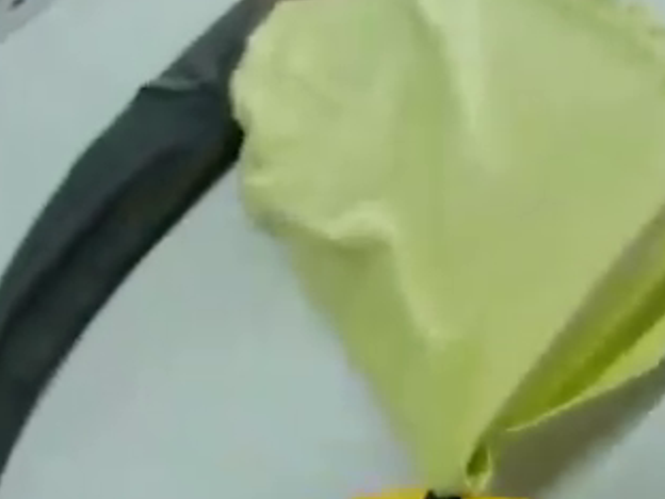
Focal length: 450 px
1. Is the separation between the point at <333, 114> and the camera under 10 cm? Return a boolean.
false
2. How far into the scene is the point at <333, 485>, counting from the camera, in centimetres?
14.0 cm
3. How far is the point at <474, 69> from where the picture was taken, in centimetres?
23.5 cm
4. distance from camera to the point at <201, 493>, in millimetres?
148 mm
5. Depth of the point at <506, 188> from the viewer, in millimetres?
184 mm
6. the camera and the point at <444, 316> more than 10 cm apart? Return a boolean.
true
